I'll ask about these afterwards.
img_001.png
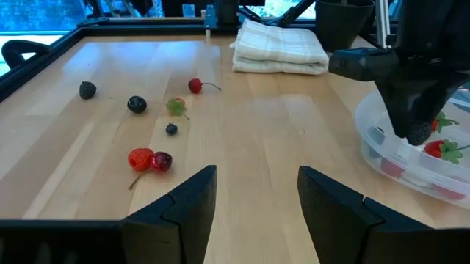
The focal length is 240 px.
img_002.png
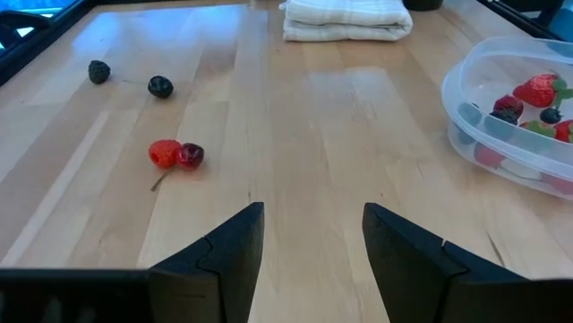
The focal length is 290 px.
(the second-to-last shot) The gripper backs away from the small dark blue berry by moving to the right.
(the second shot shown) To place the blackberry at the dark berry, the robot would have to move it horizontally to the right in the image.
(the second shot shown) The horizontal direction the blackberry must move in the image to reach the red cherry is right.
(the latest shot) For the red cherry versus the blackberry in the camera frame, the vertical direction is down.
